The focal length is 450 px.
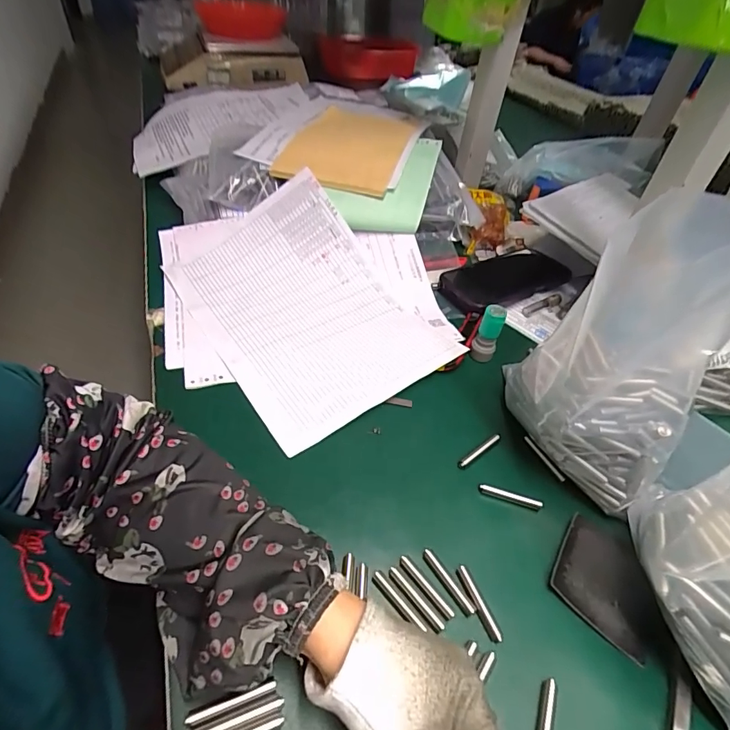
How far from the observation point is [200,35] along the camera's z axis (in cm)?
109.5

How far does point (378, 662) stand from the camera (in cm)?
21.6

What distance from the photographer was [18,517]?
0.234 m

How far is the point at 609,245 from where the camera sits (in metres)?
0.381

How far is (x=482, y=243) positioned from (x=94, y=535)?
0.547m

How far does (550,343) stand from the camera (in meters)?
0.368

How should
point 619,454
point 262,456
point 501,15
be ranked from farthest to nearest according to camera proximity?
point 501,15 → point 262,456 → point 619,454

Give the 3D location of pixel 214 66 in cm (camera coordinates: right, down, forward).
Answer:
(-35.9, -71.0, 105.6)

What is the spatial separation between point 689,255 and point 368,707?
0.397m

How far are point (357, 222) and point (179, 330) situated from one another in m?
0.249

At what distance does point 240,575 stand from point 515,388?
0.269 m

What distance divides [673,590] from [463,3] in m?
0.547

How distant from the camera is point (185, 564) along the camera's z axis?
0.841ft

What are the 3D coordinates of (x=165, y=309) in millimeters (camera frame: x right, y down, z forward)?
(-211, -59, 474)

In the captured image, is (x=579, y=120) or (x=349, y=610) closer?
(x=349, y=610)

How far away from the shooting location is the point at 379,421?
398 millimetres

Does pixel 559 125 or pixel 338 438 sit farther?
pixel 559 125

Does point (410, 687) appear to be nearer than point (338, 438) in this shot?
Yes

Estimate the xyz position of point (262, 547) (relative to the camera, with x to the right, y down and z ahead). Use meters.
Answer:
(-0.055, 0.098, 0.243)

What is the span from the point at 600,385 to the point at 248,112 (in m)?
0.736

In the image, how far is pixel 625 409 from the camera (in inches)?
12.90

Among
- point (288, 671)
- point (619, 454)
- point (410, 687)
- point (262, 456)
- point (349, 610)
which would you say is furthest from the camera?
point (262, 456)

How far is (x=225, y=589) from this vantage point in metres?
0.234
